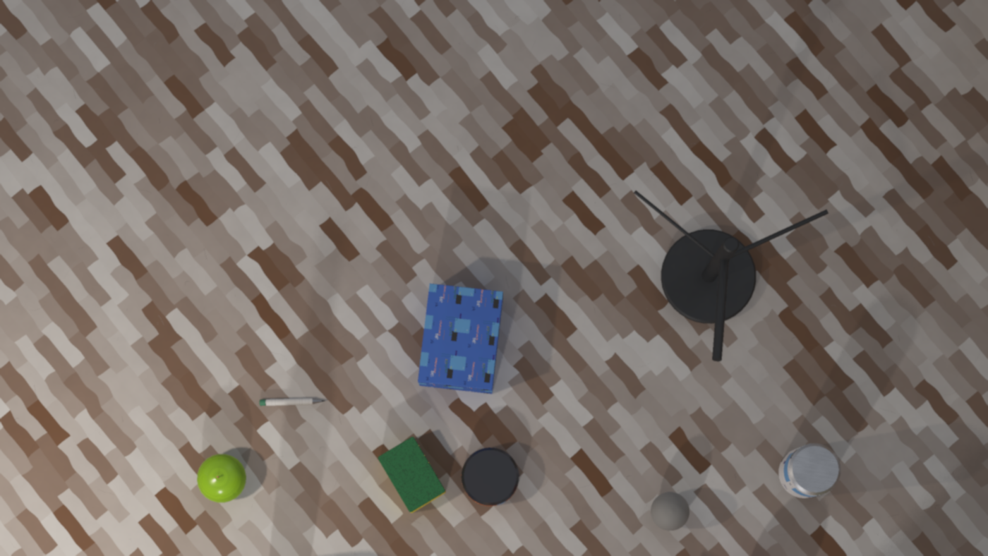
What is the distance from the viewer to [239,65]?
289.0 centimetres

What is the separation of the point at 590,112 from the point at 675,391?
0.444m

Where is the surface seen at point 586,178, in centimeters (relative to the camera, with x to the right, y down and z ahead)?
(14.0, -15.2, 286.2)

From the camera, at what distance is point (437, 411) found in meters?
2.808

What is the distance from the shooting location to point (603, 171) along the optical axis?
286.3 centimetres

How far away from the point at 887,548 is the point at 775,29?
80.3cm

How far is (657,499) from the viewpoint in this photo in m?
2.746

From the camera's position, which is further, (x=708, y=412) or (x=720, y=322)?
(x=708, y=412)

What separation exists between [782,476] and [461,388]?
48.8cm

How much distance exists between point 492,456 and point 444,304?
0.234 meters

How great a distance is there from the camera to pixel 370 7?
2.904 metres

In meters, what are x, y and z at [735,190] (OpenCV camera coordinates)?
(0.366, -0.132, 2.858)

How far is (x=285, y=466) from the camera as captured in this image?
279.6cm

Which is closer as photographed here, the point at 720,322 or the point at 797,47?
the point at 720,322

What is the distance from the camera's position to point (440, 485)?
2753 millimetres

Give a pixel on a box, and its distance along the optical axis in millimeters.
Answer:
(460,339), 2754 millimeters

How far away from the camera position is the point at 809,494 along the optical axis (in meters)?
2.690
